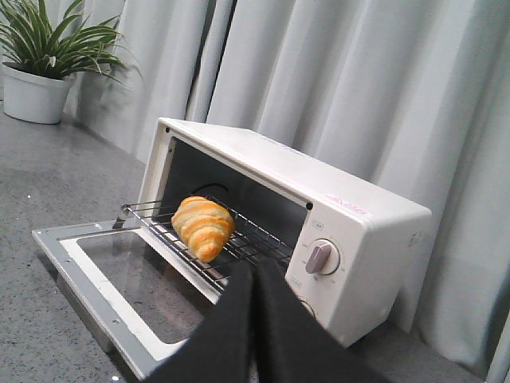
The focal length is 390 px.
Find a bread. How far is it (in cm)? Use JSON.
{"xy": [205, 226], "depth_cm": 48.8}
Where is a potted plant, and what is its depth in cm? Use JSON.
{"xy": [40, 67], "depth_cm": 105.2}
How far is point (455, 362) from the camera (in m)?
0.595
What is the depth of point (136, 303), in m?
0.484
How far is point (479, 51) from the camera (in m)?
0.578
